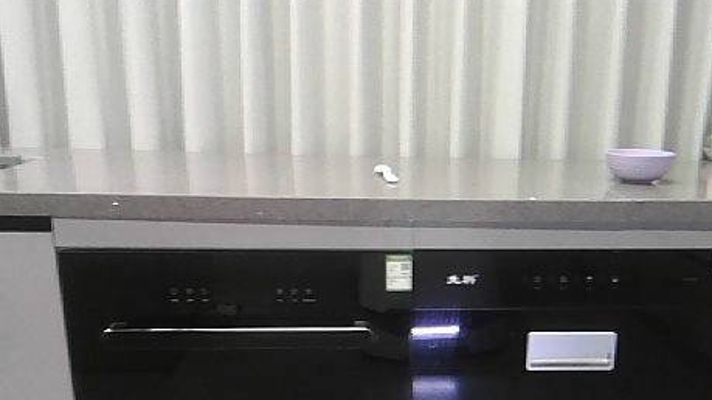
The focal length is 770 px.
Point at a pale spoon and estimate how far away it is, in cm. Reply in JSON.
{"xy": [387, 171], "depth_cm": 153.0}
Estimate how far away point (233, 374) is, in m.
1.355
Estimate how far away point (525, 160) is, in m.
1.846
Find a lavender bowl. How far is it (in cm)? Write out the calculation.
Location: (642, 165)
Edge pixels: (608, 166), (670, 166)
Apparent size = 670 - 608 = 62 px
True size: about 11.5 cm
Depth = focal length * true size / apparent size = 770 * 11.5 / 62 = 142.8 cm
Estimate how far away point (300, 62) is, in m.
1.815
